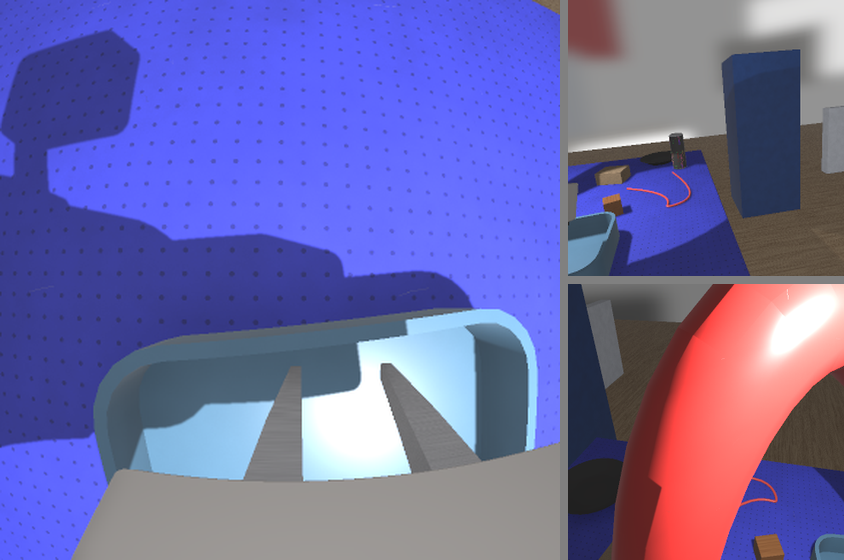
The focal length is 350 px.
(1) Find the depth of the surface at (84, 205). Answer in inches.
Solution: 7.0 inches
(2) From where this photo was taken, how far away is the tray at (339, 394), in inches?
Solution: 6.9 inches
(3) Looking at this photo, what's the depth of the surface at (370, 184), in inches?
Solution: 7.4 inches
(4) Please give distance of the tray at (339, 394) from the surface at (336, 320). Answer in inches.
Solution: 1.6 inches
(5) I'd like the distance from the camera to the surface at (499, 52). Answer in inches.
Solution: 8.1 inches
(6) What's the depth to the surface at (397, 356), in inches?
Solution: 7.1 inches
